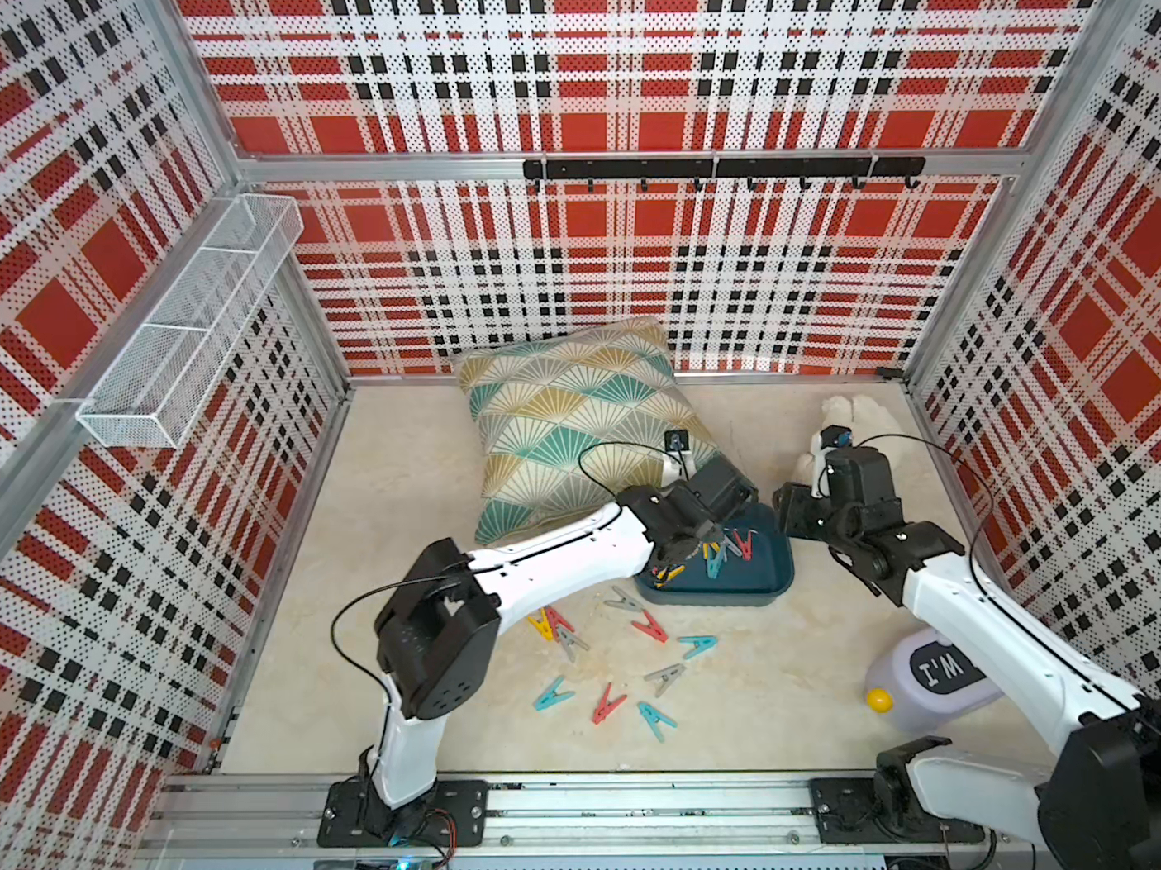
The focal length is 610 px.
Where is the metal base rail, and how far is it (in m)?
(559, 846), 0.728 m
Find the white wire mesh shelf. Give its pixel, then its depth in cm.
(158, 387), 70.6 cm
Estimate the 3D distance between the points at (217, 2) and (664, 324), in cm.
82.7
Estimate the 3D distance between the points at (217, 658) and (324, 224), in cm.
69.9
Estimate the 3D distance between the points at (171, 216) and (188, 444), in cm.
30.5
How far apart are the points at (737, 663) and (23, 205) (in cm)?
99.0
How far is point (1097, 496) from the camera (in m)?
0.822
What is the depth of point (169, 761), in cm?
79.0
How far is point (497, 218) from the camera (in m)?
1.016
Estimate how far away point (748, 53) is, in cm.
81.8
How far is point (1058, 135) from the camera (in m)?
0.865
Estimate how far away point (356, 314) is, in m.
1.171
